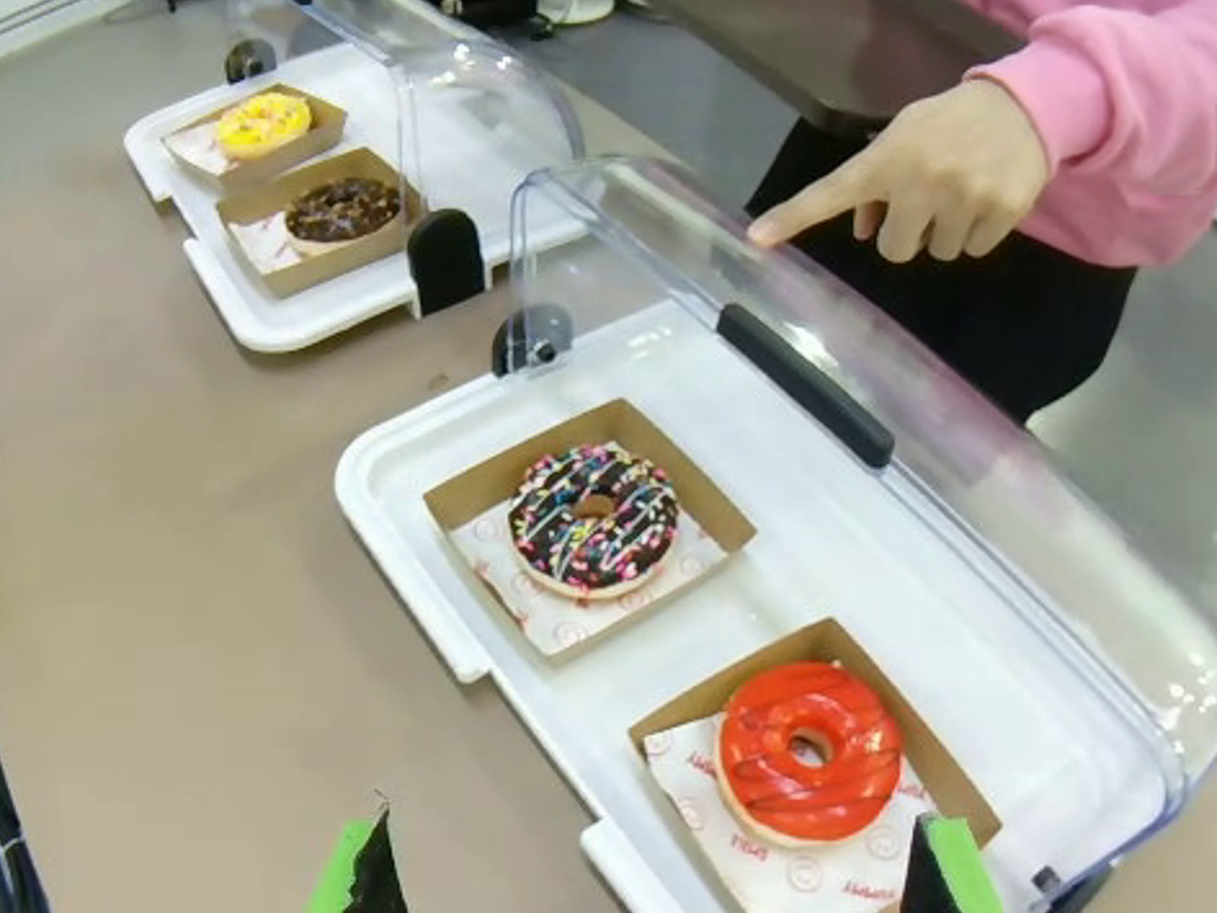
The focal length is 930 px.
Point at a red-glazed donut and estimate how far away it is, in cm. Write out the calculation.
Location: (818, 705)
Opposite edges: (720, 754), (901, 754)
Size in pixels = 901 - 720 = 181 px
Physical size ≈ 8.9 cm
Depth = focal length × physical size / size in pixels = 930 × 8.9 / 181 = 45.7 cm
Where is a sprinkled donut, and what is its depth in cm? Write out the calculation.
Location: (594, 509)
Opposite edges: (522, 485), (663, 556)
Size in pixels = √((663 - 522)² + (556 - 485)²) = 158 px
Physical size ≈ 8.7 cm
Depth = focal length × physical size / size in pixels = 930 × 8.7 / 158 = 51.2 cm
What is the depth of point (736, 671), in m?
0.47
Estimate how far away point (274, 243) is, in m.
0.68
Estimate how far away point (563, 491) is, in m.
0.51
